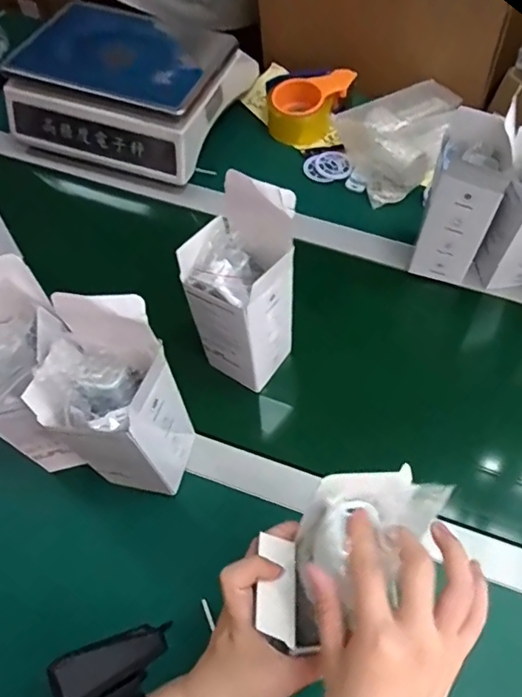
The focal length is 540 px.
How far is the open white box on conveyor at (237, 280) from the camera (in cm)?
54.7
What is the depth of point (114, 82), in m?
0.737
